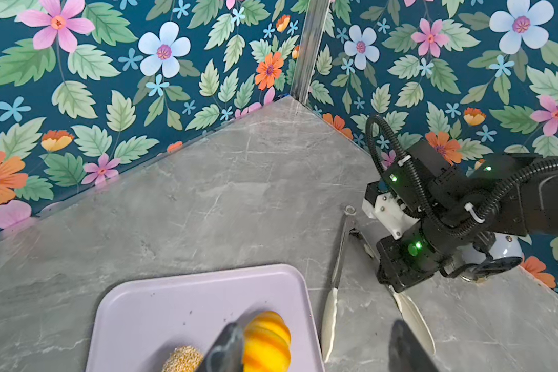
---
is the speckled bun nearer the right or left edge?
Left.
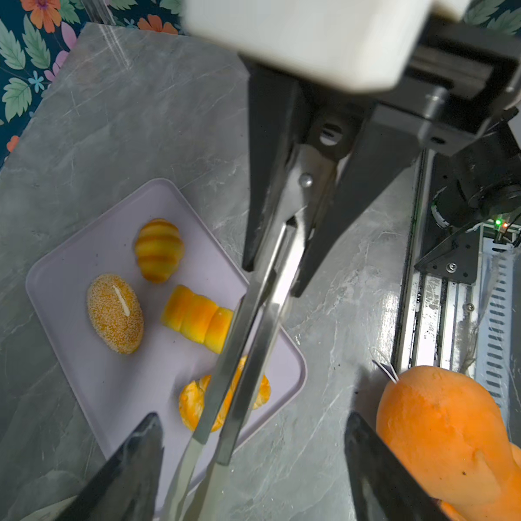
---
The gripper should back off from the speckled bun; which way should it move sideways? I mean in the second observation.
Right.
